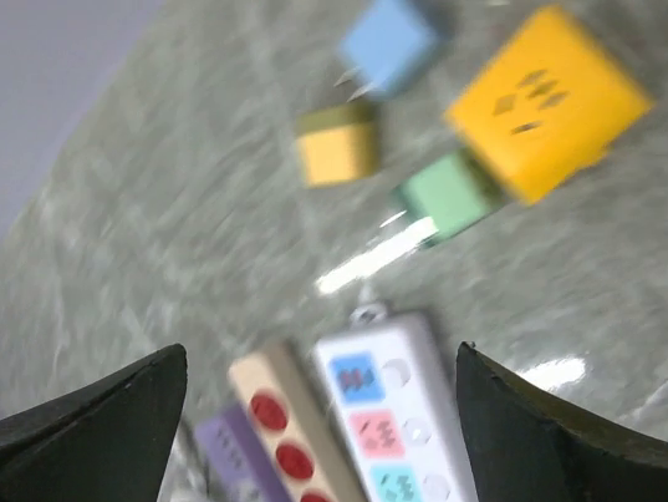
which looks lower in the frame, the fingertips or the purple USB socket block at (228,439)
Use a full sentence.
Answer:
The purple USB socket block at (228,439) is lower in the frame.
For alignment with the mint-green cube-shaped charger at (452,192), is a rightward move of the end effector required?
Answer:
Yes
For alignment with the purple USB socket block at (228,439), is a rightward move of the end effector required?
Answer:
No
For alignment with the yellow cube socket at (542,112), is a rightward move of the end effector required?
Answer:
Yes
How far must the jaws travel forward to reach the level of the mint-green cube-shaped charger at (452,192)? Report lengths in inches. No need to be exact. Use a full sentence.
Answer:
Projected onto the approach axis, the distance from the fingertips to the mint-green cube-shaped charger at (452,192) comes to 5 in.
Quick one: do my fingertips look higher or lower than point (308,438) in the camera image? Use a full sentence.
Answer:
The fingertips are higher in the camera image.
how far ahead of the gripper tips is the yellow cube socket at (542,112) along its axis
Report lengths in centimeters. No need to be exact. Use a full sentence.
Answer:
The along-axis distance from the fingertips to the yellow cube socket at (542,112) works out to 11 cm.
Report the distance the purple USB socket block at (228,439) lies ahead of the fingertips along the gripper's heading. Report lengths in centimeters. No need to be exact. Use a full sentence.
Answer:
To be level with the purple USB socket block at (228,439), the gripper must still advance 10 cm.
